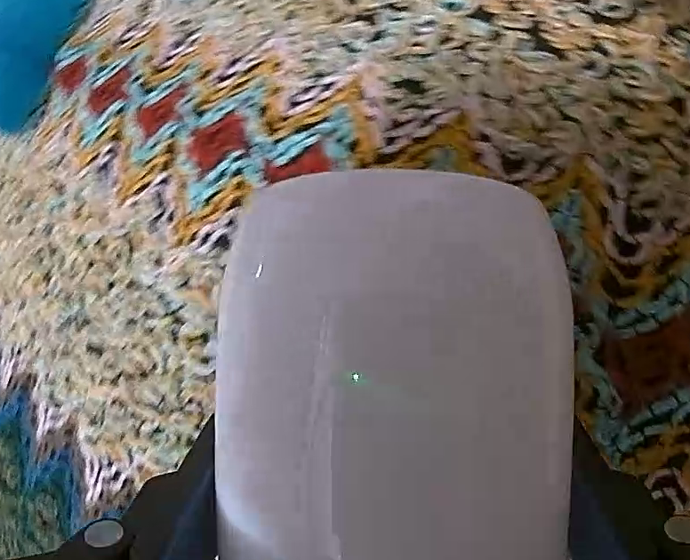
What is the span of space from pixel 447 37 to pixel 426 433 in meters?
0.12

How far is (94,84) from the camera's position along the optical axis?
0.22m

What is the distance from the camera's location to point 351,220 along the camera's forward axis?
8.7 cm

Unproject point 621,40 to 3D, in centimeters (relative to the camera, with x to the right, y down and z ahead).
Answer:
(7.7, -6.8, 13.0)

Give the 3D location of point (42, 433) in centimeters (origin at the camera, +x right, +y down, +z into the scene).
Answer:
(-12.8, 6.3, 19.8)

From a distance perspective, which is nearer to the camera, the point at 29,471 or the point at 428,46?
the point at 428,46

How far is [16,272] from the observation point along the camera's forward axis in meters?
0.22

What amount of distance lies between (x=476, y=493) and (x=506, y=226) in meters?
0.04

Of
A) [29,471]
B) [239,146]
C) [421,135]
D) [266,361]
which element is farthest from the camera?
[29,471]

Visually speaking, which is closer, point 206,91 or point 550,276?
point 550,276

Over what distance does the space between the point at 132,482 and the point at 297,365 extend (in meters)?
0.13

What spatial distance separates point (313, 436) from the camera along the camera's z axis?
81 millimetres

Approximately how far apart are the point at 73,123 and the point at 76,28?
62 millimetres

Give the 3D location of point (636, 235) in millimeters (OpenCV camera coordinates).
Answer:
(72, -11, 122)

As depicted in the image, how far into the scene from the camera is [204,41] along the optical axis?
195 millimetres

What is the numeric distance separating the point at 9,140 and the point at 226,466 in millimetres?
251

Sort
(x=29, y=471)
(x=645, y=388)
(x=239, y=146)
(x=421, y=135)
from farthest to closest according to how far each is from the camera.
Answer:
(x=29, y=471), (x=239, y=146), (x=421, y=135), (x=645, y=388)

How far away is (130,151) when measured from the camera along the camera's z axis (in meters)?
0.20

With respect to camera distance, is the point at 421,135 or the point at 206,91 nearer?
the point at 421,135

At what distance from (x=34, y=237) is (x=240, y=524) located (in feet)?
0.64

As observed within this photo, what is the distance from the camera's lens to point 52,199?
218 millimetres

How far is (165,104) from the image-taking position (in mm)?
196

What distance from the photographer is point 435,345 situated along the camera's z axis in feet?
0.27
